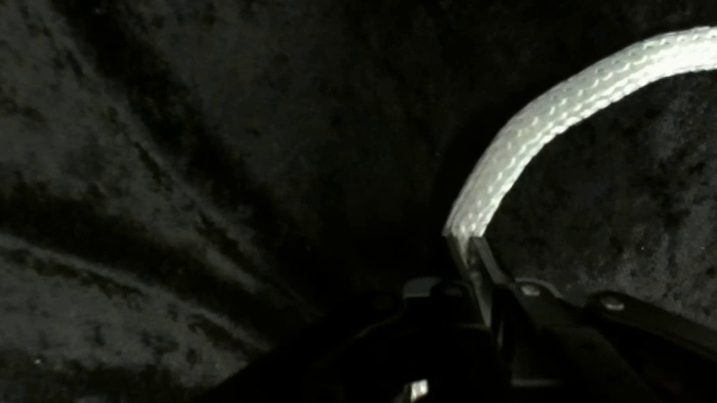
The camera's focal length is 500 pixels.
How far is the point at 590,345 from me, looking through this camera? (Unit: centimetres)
9.7cm
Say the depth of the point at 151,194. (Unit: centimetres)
16.4cm
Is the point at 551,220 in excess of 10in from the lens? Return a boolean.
false
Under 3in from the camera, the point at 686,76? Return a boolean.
false
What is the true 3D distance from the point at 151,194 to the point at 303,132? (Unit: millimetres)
54mm
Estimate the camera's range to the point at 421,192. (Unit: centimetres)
17.1cm
